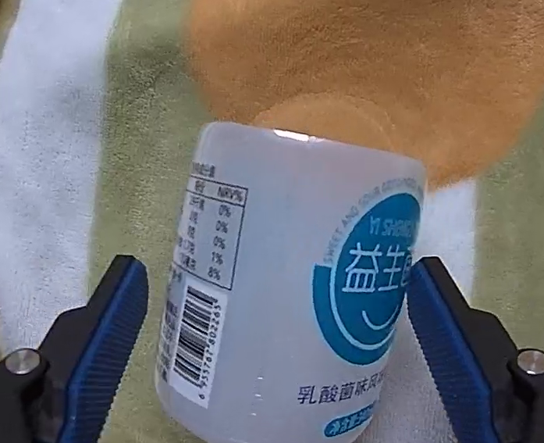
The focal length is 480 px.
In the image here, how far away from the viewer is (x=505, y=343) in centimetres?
8.4

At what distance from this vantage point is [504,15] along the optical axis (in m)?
0.129

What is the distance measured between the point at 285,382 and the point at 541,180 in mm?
92

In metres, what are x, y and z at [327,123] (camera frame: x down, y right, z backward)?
(-0.031, 0.018, -0.150)

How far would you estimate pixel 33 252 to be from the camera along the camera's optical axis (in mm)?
181

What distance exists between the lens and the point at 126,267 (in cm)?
11.1

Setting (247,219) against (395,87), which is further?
(395,87)

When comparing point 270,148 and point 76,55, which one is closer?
point 270,148

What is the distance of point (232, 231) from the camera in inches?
3.87

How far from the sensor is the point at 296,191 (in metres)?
0.094

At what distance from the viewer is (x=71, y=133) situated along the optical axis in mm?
178

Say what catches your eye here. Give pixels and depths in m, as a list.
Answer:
- blue round label (364, 287): 0.099 m

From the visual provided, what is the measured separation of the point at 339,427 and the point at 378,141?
0.278ft

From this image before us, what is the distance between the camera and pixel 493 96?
13.2cm

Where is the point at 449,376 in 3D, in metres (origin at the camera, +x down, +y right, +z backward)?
(0.033, 0.035, -0.090)

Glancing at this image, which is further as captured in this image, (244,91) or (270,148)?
(244,91)

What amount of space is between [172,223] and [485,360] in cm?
11.8

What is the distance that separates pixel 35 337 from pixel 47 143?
8.1cm
